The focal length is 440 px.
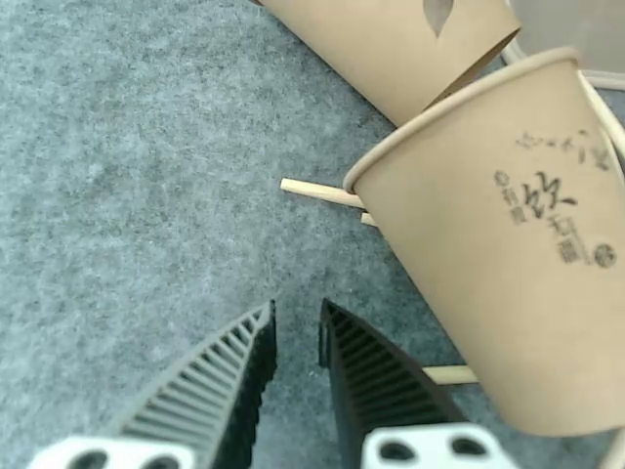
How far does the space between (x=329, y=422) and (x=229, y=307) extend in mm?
51

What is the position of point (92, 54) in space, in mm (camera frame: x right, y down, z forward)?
(-72, -59, 154)

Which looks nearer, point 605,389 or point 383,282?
point 605,389

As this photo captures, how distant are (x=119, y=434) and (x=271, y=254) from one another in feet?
0.269

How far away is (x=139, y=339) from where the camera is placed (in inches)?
5.68

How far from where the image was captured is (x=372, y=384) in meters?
0.093

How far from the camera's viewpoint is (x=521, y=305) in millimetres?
103

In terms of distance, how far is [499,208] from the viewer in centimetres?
9.9

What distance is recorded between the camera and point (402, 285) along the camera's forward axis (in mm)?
160

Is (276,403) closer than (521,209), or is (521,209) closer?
(521,209)

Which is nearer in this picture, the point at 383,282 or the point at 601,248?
the point at 601,248

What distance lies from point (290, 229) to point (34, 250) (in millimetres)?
83

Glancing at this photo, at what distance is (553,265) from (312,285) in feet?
0.254

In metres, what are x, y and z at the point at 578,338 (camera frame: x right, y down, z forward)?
(0.063, 0.025, 0.100)

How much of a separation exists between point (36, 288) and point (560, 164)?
0.494 ft

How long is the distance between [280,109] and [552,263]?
0.335 ft

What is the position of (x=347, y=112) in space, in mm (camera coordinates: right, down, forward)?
(17, -42, 164)

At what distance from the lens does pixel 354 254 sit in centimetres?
15.8

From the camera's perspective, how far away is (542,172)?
96 mm

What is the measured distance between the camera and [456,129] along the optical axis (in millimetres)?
98

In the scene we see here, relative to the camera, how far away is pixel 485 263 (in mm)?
104
